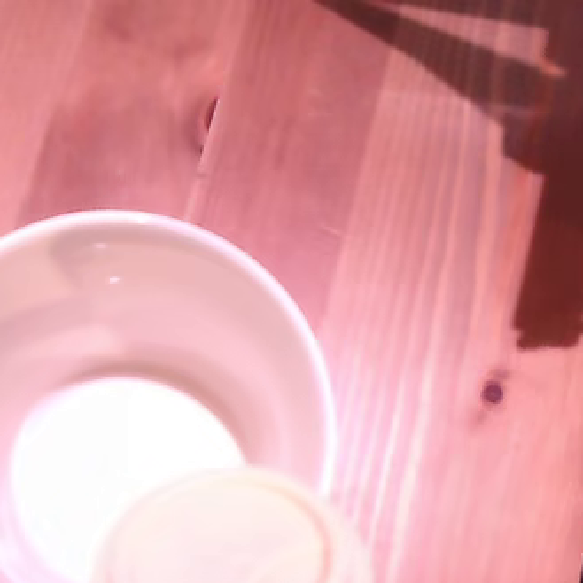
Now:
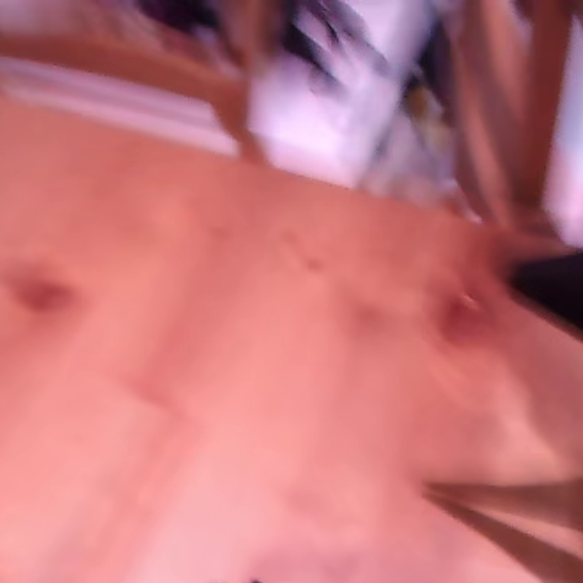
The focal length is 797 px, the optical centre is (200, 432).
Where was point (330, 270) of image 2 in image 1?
out of view
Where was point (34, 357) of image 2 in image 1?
out of view
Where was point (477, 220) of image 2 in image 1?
out of view
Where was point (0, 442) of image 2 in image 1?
out of view
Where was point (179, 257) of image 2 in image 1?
out of view
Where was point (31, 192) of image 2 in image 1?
out of view
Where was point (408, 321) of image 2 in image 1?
out of view
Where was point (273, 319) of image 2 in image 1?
out of view
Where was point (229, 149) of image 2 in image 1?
out of view
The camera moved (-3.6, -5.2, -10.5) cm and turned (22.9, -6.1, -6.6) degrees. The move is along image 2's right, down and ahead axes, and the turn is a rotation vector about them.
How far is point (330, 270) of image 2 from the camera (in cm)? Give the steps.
In image 1: out of view, so can't triangulate
Estimated depth: about 44.8 cm
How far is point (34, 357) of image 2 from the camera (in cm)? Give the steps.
In image 1: out of view, so can't triangulate
Estimated depth: about 41.8 cm
